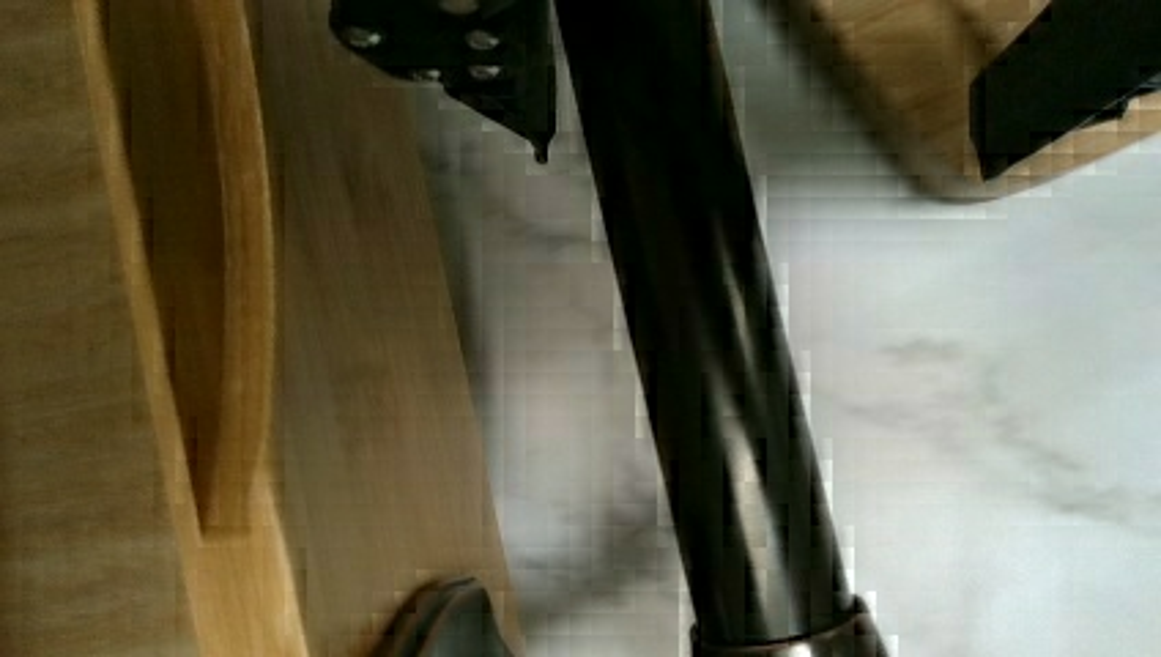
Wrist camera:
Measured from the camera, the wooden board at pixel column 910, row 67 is 18.7 centimeters away.
